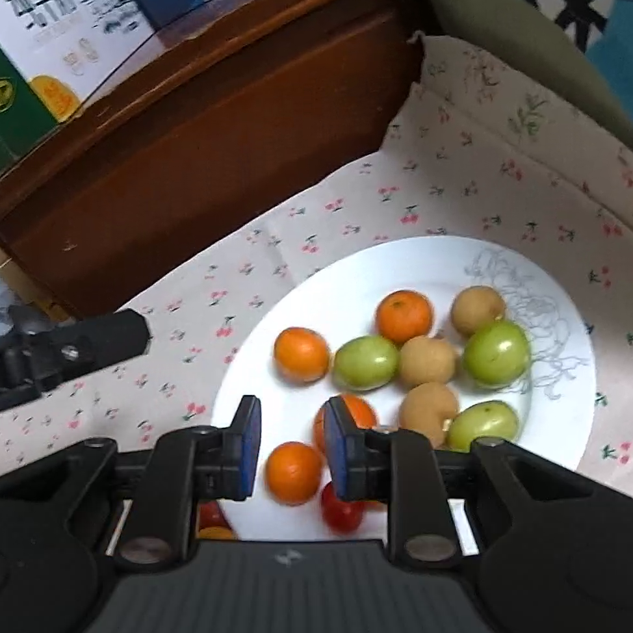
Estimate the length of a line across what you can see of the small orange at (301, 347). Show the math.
Real span: about 3.0 cm
Edge pixels: (301, 327), (301, 383)
Span in the image = 383 - 327 = 56 px
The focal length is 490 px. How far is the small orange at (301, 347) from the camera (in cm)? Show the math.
Depth = focal length * real span / span in the image = 490 * 3.0 / 56 = 26.2 cm
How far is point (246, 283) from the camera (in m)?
0.368
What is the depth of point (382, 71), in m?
0.359
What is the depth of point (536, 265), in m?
0.231
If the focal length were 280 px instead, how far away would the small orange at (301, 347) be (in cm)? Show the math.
Depth = focal length * real span / span in the image = 280 * 3.0 / 56 = 15.0 cm
